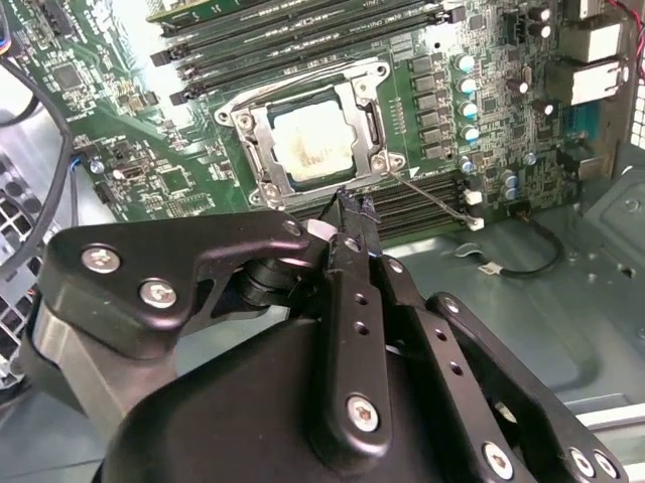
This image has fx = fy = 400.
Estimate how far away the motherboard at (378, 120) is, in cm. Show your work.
Actual span ≈ 30.6 cm
Edges: (69, 120), (599, 120)
Span in pixels = 599 − 69 = 530 px
Distance from the camera = focal length × actual span ÷ span in pixels = 400 × 30.6 ÷ 530 = 23.1 cm
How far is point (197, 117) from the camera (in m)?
0.232
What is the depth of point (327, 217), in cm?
15.7
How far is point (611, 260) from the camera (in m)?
0.202
